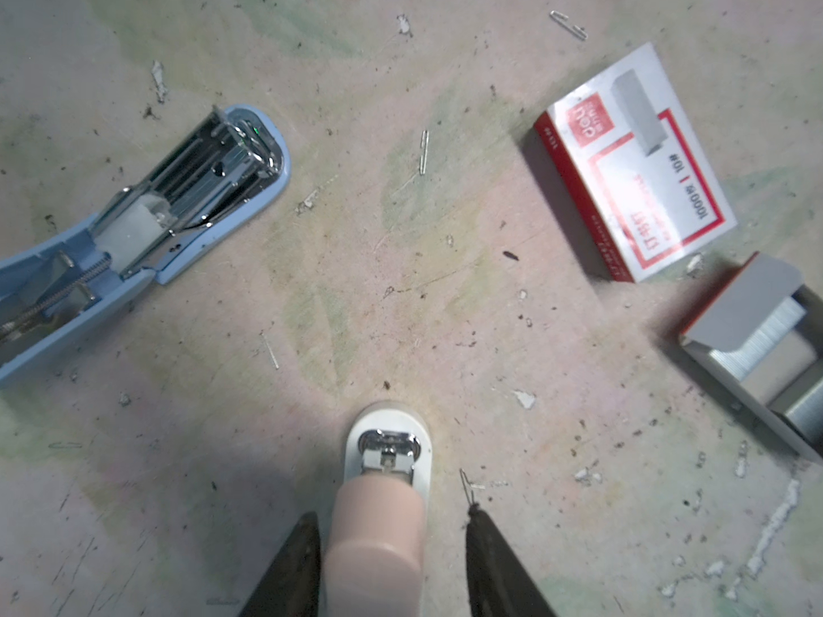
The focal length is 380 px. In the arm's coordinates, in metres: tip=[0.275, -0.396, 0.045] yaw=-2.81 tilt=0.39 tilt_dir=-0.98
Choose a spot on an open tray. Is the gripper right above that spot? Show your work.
Open tray: pixel (750, 296)
Where the gripper would land: (387, 528)
Error right in the image: about 0.096 m
Error up in the image: about 0.052 m
Image right, in the arm's axes = (cos(yaw), sin(yaw)) = (cos(-2.81), sin(-2.81)) = (-0.946, -0.326)
Image up, in the arm's axes = (-sin(yaw), cos(yaw)) = (0.326, -0.946)
Move = error right * image right + error up * image up = 0.096 * (-0.946, -0.326) + 0.052 * (0.326, -0.946) = (-0.074, -0.080) m
Goal = tip + move = (0.275, -0.396) + (-0.074, -0.080) = (0.201, -0.476) m
Length of the move = sqrt((-0.074)^2 + (-0.080)^2) = 0.109 m
Lined up (within 0.02 m)? 0.109 >= 0.02, so no
